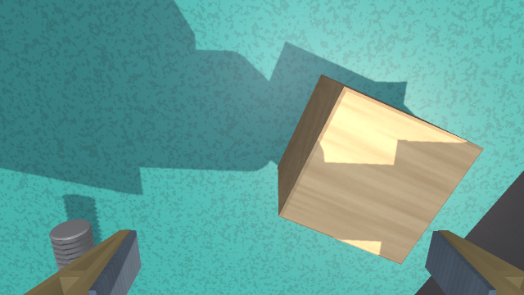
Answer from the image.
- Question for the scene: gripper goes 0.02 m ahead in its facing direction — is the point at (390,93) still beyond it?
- yes
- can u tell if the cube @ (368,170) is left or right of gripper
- right
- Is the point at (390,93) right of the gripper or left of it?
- right
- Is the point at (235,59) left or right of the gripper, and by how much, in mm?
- left 19 mm
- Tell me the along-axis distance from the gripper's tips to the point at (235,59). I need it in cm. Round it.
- around 4 cm
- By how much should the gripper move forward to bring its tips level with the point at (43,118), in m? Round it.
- around 0.04 m
